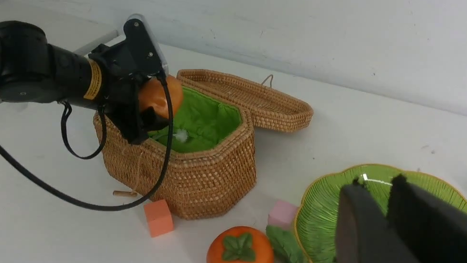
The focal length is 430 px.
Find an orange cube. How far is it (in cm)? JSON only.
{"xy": [158, 214], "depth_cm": 63.8}
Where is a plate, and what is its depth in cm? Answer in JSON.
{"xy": [317, 212], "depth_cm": 63.4}
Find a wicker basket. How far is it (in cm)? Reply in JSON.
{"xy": [211, 176], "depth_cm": 60.6}
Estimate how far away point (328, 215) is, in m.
0.64
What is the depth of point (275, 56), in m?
1.02
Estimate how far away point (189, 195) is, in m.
0.62
